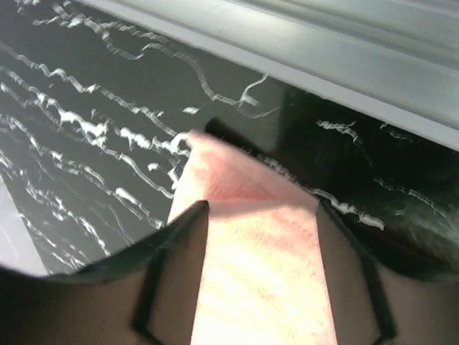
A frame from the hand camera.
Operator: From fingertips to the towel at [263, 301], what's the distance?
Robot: 8.1 cm
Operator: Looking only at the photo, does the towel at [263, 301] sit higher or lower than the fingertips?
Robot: lower
